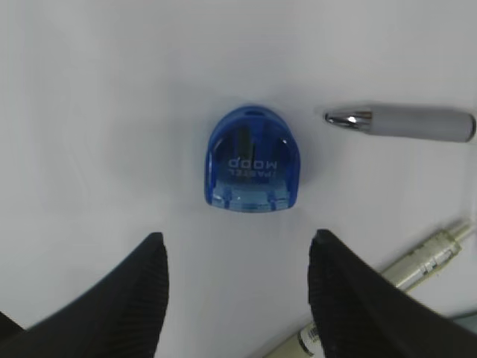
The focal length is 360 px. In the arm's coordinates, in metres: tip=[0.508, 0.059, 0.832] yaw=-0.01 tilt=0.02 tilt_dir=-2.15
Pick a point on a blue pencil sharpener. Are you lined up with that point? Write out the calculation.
Blue pencil sharpener: pixel (253, 165)
Spot straight below the gripper: (236, 207)
Offset right in the picture ≈ 0.007 m
Offset up in the picture ≈ 0.017 m
Picture right, in the arm's axes = (cos(yaw), sin(yaw)) = (cos(-0.01), sin(-0.01)) = (1.000, -0.010)
Picture up, in the arm's axes = (-sin(yaw), cos(yaw)) = (0.010, 1.000)
Move = offset right × picture right + offset up × picture up = 0.007 × (1.000, -0.010) + 0.017 × (0.010, 1.000) = (0.007, 0.017) m
Goal = tip + move = (0.508, 0.059) + (0.007, 0.017) = (0.515, 0.076) m
Length of the move = √(0.007² + 0.017²) = 0.018 m
Lined up (within 0.02 m)? 0.018 < 0.02, so yes
